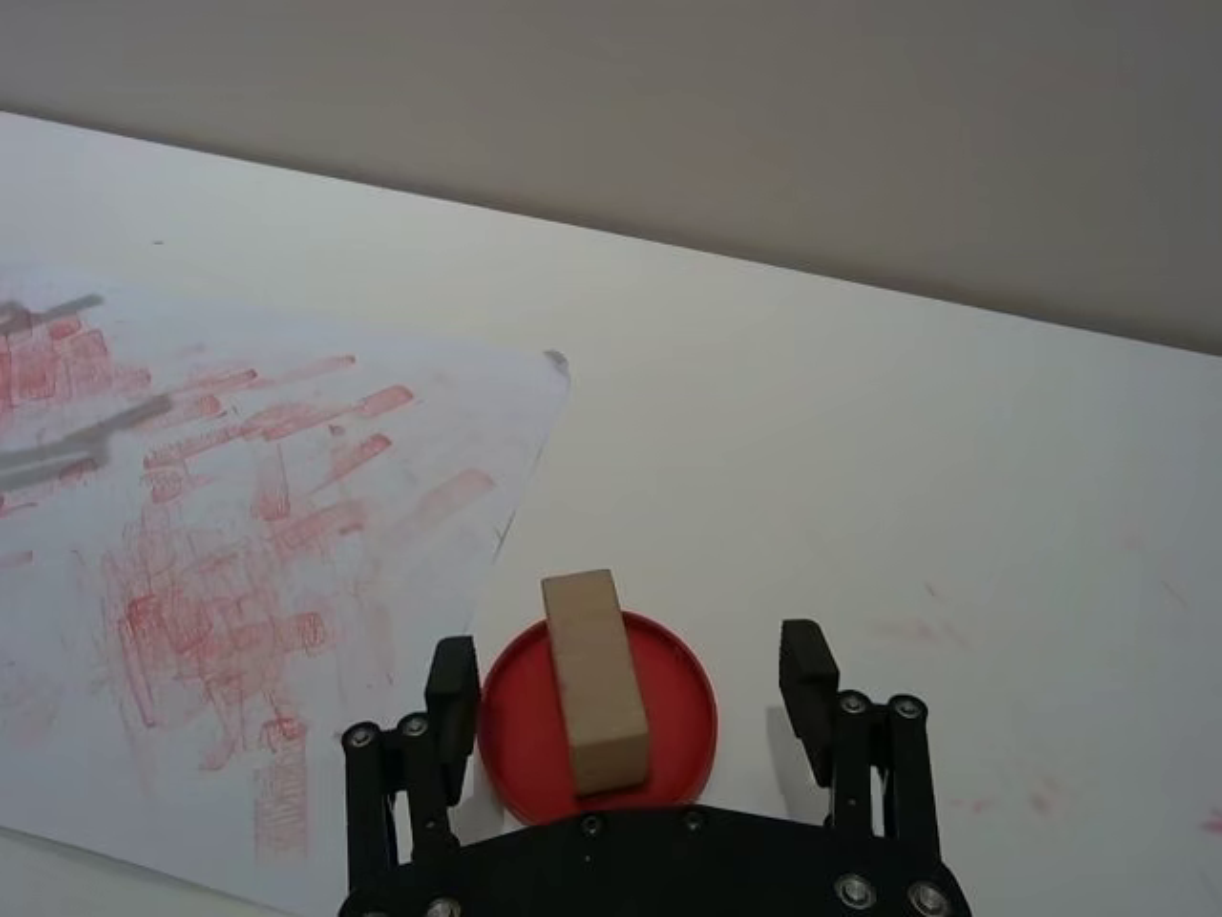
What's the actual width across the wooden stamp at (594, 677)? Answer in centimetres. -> 1.8
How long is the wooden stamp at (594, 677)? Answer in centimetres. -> 5.3
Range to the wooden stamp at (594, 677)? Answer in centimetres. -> 17.8
